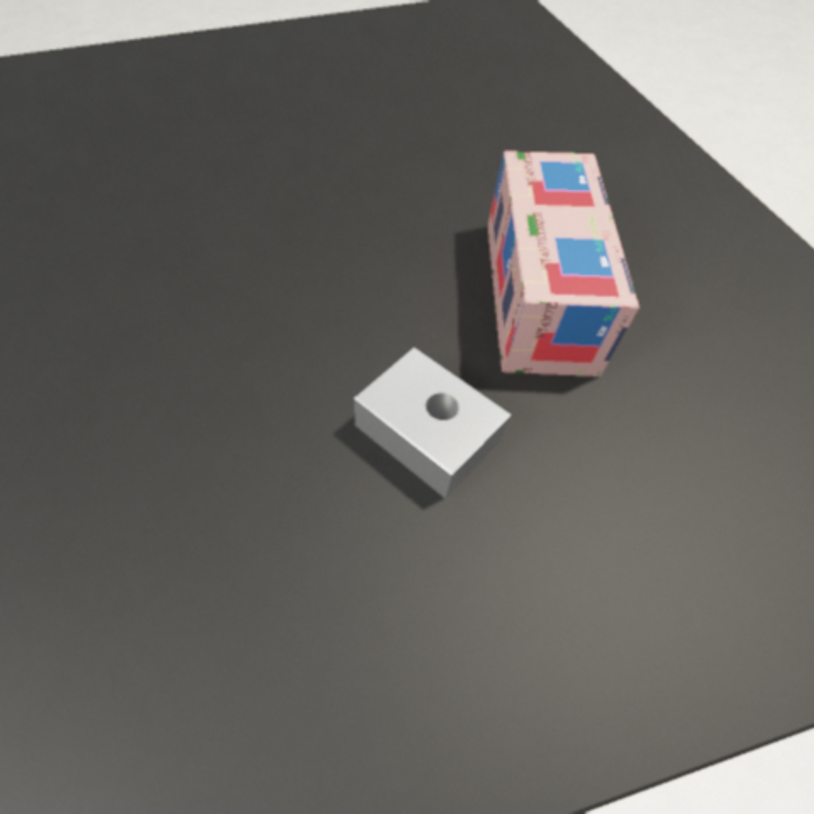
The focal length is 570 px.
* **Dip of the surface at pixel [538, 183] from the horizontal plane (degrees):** 0
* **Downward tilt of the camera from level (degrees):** 55
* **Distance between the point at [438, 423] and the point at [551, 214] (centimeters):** 15.0
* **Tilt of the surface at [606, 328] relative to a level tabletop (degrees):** 90
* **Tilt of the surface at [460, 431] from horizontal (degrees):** 0
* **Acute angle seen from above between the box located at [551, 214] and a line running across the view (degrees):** 89
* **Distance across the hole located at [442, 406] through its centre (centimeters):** 1.8
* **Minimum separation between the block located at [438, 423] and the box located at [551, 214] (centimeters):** 4.1
